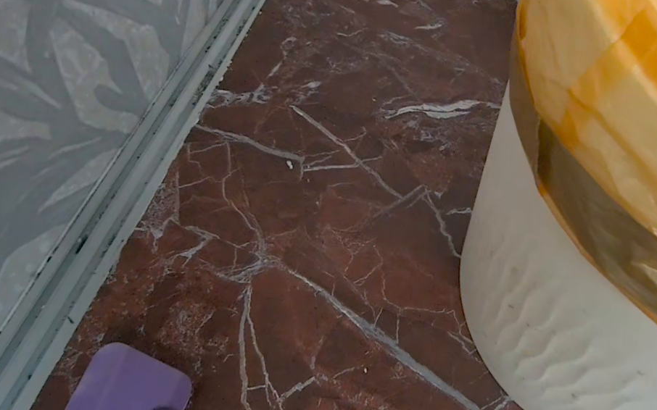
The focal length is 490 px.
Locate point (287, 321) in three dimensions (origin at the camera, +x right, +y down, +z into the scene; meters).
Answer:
(-0.027, 0.082, 0.396)

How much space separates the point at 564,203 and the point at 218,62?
1.427 ft

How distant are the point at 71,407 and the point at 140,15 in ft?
1.054

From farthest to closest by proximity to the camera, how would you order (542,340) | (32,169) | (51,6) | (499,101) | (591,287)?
1. (499,101)
2. (32,169)
3. (51,6)
4. (542,340)
5. (591,287)

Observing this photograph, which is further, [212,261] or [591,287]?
[212,261]

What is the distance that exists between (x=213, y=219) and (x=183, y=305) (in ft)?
0.225

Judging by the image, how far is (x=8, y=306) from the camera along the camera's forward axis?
459 millimetres

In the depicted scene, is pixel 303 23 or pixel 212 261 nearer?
pixel 212 261

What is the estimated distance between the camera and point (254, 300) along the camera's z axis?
404 millimetres

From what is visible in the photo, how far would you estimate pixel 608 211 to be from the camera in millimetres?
136

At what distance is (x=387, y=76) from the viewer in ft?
1.624

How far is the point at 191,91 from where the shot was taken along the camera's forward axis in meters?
0.512

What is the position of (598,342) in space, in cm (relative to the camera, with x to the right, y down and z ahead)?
(11.6, 5.5, 19.6)

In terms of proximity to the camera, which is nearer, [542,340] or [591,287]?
[591,287]

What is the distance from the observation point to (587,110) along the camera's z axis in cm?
12.9

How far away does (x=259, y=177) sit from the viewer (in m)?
0.450

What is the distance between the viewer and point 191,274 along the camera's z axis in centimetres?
41.6

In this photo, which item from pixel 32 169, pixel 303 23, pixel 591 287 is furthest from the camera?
pixel 303 23

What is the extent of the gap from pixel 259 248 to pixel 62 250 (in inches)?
7.16

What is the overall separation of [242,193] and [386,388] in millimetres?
194

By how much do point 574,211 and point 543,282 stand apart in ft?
0.227

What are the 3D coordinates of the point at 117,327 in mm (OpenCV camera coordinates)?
(-148, 81, 402)

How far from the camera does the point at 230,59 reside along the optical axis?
513 millimetres
